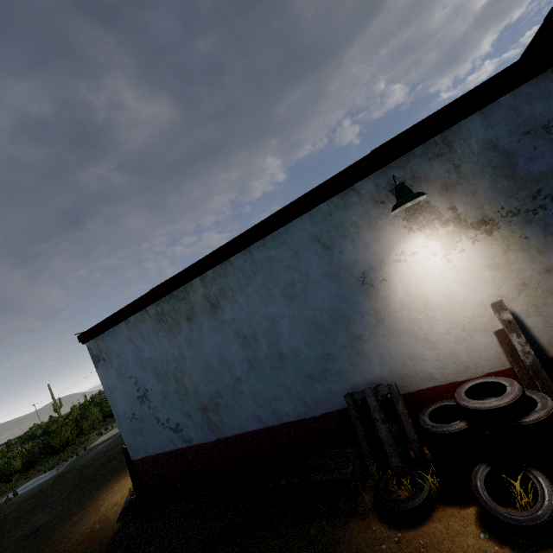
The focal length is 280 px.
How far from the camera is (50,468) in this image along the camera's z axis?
56.7 ft

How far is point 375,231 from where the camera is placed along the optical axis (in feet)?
13.5

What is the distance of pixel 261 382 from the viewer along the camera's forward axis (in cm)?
517

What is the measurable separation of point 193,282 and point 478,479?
5.04 m

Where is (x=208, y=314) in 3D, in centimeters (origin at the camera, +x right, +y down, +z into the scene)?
(-135, 75, 550)

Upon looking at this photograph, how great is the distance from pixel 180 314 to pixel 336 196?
3896mm

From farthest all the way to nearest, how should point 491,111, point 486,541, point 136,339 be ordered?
1. point 136,339
2. point 491,111
3. point 486,541

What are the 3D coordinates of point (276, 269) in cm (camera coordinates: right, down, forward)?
(-1, -13, 481)

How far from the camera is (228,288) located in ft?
17.2

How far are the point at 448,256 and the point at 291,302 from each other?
7.93ft

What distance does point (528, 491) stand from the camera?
288 centimetres

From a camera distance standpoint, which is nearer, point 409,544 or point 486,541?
point 486,541

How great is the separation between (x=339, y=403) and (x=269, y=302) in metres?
2.06

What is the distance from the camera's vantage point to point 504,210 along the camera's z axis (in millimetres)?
3477

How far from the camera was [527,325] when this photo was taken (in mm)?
3506

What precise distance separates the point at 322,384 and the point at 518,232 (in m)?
3.49

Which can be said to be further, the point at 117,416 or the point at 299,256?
the point at 117,416

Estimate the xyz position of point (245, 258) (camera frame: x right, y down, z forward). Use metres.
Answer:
(-0.56, -0.32, 5.03)

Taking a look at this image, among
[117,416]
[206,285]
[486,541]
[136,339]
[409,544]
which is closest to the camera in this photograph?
[486,541]

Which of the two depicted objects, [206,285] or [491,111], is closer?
[491,111]

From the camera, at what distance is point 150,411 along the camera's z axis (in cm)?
647

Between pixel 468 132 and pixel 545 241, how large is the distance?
164 centimetres

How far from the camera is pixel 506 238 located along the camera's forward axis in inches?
138
